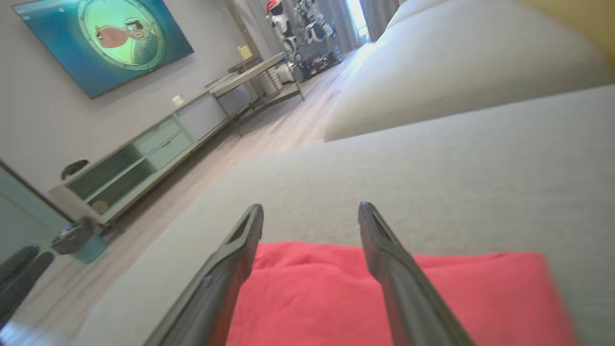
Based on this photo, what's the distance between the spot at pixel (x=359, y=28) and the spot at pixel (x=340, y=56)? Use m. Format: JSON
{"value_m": 0.52}
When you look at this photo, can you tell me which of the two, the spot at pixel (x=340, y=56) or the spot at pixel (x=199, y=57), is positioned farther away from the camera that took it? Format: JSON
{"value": "spot at pixel (x=340, y=56)"}
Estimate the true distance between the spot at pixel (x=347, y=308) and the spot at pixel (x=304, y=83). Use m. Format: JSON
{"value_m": 3.21}
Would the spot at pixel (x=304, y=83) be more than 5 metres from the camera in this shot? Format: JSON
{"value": false}
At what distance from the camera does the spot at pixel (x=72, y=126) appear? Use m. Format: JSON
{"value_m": 1.80}
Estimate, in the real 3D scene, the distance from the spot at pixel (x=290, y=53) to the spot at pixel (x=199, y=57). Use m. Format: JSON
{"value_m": 1.23}
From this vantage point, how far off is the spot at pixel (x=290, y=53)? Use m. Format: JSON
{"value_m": 3.26}
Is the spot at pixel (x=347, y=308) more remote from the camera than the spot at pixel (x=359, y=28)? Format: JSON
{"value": false}
